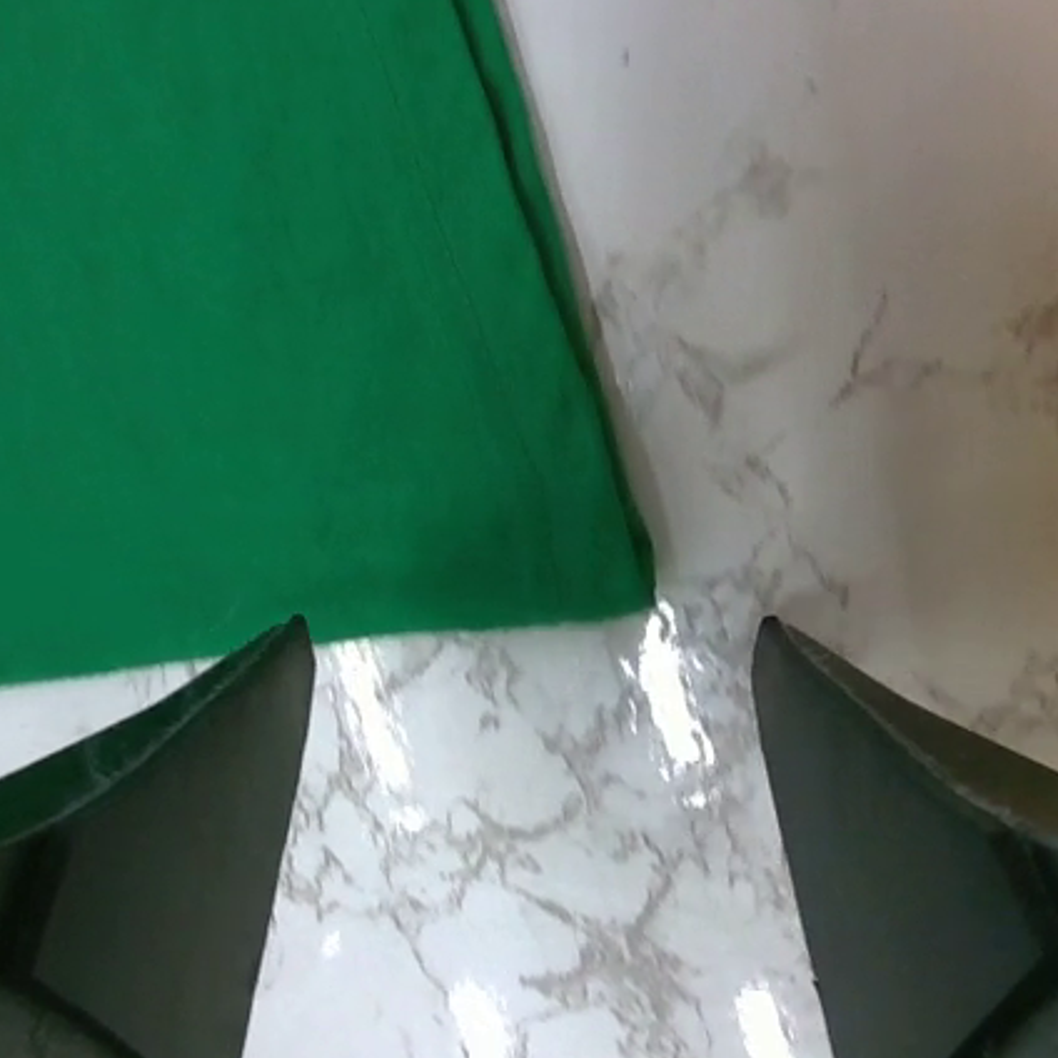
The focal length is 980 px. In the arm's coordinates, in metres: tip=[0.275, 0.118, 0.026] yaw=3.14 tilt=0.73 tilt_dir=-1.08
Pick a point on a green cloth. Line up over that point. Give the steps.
Green cloth: pixel (168, 338)
Going straight down, the gripper lands at: (568, 618)
Error right in the image ≈ -0.077 m
Error up in the image ≈ 0.045 m
Image right, in the arm's axes = (cos(yaw), sin(yaw)) = (cos(3.14), sin(3.14)) = (-1.000, 0.002)
Image up, in the arm's axes = (-sin(yaw), cos(yaw)) = (-0.002, -1.000)
Move = error right · image right + error up · image up = -0.077 · (-1.000, 0.002) + 0.045 · (-0.002, -1.000) = (0.077, -0.045) m
Goal = tip + move = (0.275, 0.118) + (0.077, -0.045) = (0.352, 0.073) m
Distance to move = √(0.077² + (-0.045)²) = 0.089 m
Already lined up (within 0.02 m)? 0.089 ≥ 0.02, so no
